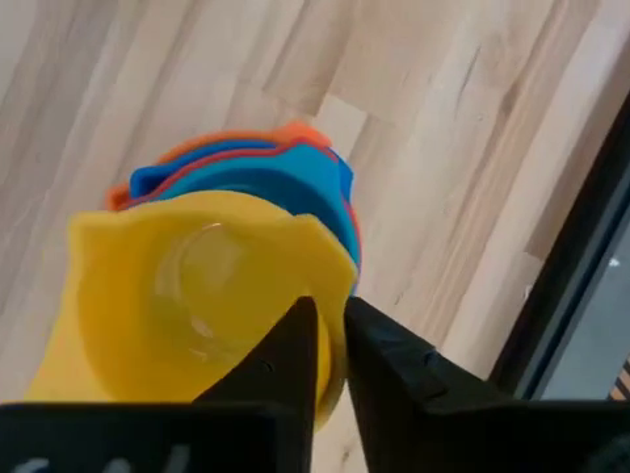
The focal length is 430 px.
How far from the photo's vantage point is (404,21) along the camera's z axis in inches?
7.81

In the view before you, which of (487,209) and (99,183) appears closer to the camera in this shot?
(99,183)

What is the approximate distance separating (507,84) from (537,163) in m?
0.046

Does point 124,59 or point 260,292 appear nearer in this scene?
point 260,292

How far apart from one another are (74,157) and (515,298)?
236 mm

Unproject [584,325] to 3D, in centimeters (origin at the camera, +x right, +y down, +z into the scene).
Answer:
(15.0, 4.9, 24.3)

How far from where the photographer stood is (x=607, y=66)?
0.234 m

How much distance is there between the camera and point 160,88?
174 mm

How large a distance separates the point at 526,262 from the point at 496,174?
0.181ft

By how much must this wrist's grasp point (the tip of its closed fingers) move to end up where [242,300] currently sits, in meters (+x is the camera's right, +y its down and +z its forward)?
(-0.026, -0.001, 0.014)

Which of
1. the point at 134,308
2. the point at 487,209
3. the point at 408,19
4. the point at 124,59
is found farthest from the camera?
the point at 487,209

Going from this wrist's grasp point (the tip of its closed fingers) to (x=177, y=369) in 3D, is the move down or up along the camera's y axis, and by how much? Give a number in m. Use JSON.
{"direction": "down", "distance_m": 0.018}

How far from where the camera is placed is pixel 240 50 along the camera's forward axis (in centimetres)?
18.0

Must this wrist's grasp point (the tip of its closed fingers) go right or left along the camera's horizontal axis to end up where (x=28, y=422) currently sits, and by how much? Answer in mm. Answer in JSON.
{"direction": "left", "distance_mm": 28}

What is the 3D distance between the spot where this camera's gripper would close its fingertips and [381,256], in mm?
112

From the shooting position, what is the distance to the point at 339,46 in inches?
7.56

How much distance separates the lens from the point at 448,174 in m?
0.219

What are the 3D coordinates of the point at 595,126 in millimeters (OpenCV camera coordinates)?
(153, -60, 239)

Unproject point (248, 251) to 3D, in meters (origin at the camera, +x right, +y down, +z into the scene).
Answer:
(-0.019, 0.004, 0.120)

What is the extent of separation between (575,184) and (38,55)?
0.269m

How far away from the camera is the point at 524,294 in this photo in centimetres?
24.8

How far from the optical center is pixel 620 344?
255 mm

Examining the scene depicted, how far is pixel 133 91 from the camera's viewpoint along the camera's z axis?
17.1 centimetres

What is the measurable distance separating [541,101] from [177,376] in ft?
0.721

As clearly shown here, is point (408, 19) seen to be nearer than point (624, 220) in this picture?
Yes

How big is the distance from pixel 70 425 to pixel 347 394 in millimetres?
210

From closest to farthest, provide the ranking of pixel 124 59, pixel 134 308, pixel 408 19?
pixel 134 308, pixel 124 59, pixel 408 19
